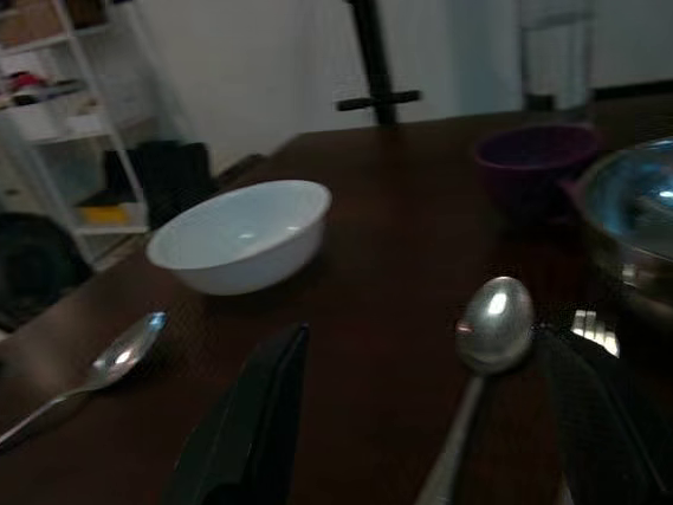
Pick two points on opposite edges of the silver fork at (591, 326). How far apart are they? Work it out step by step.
Real size ≈ 2.8 cm
Edge pixels: (574, 316), (617, 341)
Size in pixels = sqrt((617 - 574)^2 + (341 - 316)^2) = 50 px
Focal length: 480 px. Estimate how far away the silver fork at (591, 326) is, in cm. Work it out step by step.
Distance = focal length * real size / size in pixels = 480 * 2.8 / 50 = 26.9 cm
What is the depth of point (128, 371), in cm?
33.2
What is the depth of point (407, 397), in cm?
26.1
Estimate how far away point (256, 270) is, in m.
0.350
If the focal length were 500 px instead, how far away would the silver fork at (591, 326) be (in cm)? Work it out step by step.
Distance = focal length * real size / size in pixels = 500 * 2.8 / 50 = 28.0 cm
